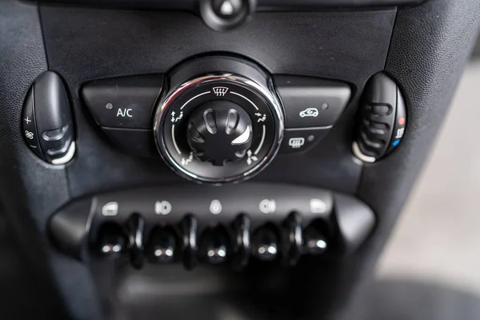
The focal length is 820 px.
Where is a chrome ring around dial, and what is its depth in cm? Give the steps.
Position in the image: (210, 92)
Opposite edges: (154, 134), (283, 116)
Apparent size = √((283 - 154)² + (134 - 116)²) = 130 px
Actual size ≈ 6.2 cm
Depth = focal length × actual size / apparent size = 820 × 6.2 / 130 = 39.1 cm
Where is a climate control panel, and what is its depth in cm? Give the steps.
Position in the image: (216, 115)
Opposite edges: (94, 115), (341, 113)
Apparent size = √((341 - 94)² + (115 - 113)²) = 247 px
Actual size ≈ 11.7 cm
Depth = focal length × actual size / apparent size = 820 × 11.7 / 247 = 38.8 cm
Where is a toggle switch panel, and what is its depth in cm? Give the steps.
Position in the image: (213, 224)
Opposite edges: (50, 229), (374, 222)
Apparent size = √((374 - 50)² + (229 - 222)²) = 324 px
Actual size ≈ 17.5 cm
Depth = focal length × actual size / apparent size = 820 × 17.5 / 324 = 44.3 cm
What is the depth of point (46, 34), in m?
0.371
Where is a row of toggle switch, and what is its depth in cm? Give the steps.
Position in the image: (211, 241)
Opposite edges: (91, 242), (326, 241)
Apparent size = √((326 - 91)² + (242 - 241)²) = 235 px
Actual size ≈ 12.7 cm
Depth = focal length × actual size / apparent size = 820 × 12.7 / 235 = 44.3 cm
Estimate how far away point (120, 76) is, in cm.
38.6
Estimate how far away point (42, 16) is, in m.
0.366
